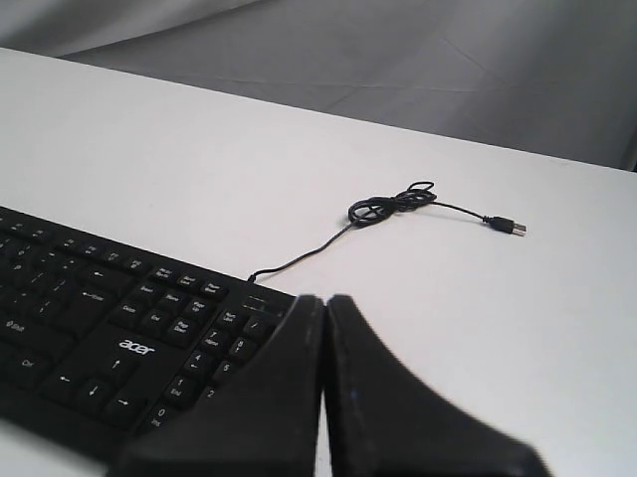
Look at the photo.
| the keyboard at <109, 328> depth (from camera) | 30.9 cm |
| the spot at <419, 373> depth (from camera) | 33.1 cm |
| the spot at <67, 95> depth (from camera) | 64.6 cm |
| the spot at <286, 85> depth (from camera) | 110.7 cm |
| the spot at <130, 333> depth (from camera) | 30.8 cm |
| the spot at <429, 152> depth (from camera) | 61.2 cm |
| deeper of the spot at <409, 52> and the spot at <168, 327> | the spot at <409, 52> |
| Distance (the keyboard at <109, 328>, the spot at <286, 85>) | 88.0 cm |
